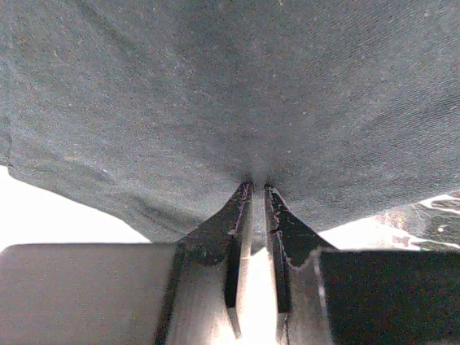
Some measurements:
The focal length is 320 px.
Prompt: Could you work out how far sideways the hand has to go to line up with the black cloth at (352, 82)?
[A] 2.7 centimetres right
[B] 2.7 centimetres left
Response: [A]

